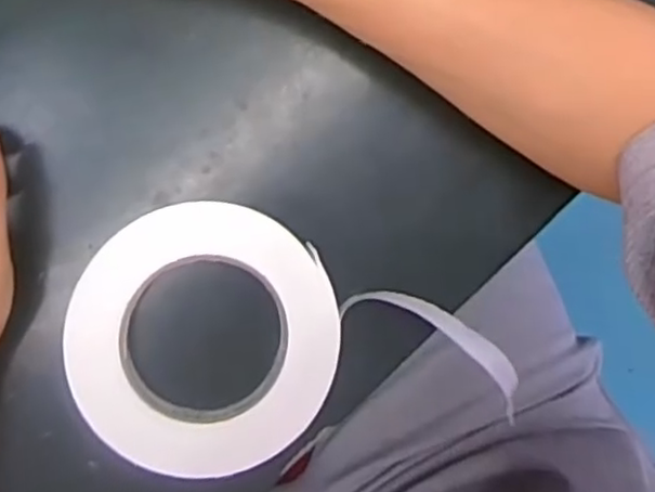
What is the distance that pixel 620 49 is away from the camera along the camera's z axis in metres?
0.331

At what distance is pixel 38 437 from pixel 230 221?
0.144m

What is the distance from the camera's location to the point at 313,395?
1.230ft

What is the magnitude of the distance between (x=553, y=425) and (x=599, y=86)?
0.309 m

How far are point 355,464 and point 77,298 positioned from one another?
0.312 metres

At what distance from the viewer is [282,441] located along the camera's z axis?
14.64 inches

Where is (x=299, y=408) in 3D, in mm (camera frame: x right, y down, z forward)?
(-14, 79, 372)

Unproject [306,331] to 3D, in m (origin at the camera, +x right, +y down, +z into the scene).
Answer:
(-0.011, 0.042, 0.373)

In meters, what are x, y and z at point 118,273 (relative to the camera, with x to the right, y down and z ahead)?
(-0.102, 0.013, 0.358)

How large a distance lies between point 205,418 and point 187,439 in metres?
0.013

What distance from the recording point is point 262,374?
0.381m

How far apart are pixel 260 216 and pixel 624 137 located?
0.568 ft

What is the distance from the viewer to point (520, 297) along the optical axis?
0.606 meters

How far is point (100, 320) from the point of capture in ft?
1.176

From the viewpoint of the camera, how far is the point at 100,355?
360 millimetres

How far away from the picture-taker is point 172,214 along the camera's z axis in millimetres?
358

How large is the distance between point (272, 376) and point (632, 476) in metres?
0.300

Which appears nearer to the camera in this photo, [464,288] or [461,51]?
[461,51]

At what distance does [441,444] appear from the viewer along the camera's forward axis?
57.0 cm
